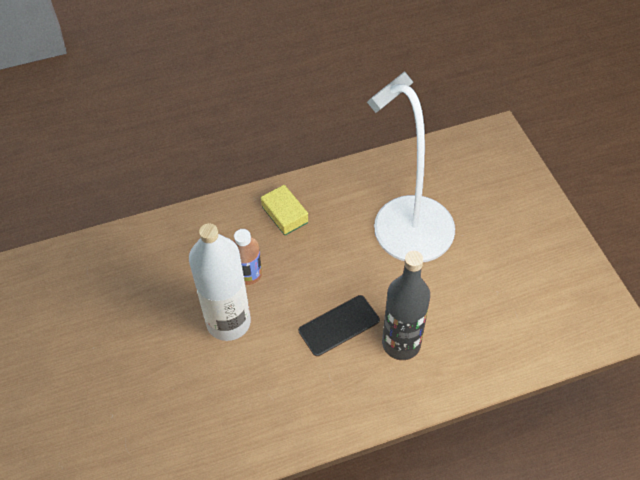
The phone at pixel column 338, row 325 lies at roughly 5.2 ft from the camera.
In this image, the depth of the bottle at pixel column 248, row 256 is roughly 5.2 ft.
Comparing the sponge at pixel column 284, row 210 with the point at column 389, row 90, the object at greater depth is the sponge at pixel column 284, row 210.
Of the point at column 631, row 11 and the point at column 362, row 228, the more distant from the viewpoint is the point at column 631, row 11.
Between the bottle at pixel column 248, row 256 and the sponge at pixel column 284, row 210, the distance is 0.6 ft.
